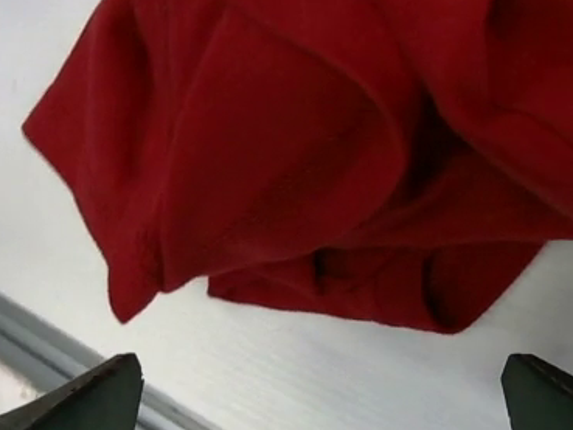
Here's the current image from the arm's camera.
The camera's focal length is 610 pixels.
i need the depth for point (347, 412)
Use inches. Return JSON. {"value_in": 9.1}
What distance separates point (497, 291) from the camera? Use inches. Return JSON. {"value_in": 7.5}
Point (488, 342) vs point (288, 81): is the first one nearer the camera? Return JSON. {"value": false}
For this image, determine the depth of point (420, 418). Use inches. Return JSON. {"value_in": 8.5}
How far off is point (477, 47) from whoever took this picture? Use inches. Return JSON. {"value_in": 4.7}
